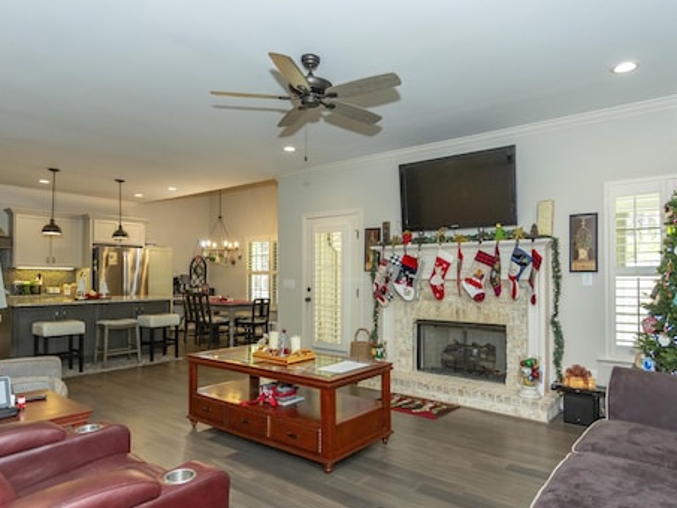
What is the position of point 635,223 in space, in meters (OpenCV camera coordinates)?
(2.61, -0.26, 4.09)

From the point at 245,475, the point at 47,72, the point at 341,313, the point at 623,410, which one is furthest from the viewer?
the point at 341,313

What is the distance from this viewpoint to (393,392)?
5.17 metres

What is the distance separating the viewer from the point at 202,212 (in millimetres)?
11343

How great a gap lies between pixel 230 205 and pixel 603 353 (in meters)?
8.74

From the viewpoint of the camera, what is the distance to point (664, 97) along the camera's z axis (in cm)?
391

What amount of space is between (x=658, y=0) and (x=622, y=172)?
1907mm

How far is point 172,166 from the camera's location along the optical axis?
654 centimetres

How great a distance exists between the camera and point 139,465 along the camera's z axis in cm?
200

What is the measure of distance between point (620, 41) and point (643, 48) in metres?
0.22

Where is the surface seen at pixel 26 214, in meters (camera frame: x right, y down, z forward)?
(-5.14, -0.64, 8.01)

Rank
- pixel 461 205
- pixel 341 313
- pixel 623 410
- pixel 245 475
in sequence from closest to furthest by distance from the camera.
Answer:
pixel 623 410
pixel 245 475
pixel 461 205
pixel 341 313

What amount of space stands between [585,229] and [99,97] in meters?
4.41

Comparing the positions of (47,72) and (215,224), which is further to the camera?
(215,224)

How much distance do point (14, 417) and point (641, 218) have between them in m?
4.71

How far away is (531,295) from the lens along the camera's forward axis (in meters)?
4.47

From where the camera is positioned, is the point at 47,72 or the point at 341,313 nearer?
the point at 47,72

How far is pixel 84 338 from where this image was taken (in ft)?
22.4

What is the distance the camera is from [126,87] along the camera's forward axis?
383cm

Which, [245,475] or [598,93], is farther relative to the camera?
[598,93]

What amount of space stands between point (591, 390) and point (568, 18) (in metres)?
2.90

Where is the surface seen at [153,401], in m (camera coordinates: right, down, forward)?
(-1.89, 1.51, 4.84)

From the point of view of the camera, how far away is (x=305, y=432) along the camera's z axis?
319 centimetres
